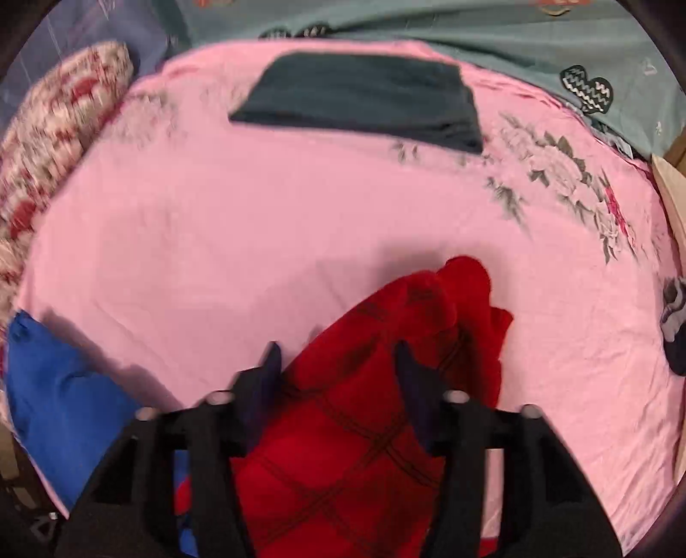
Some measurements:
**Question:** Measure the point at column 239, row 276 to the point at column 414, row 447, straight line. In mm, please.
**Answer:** 153

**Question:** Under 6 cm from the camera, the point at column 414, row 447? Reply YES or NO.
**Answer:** NO

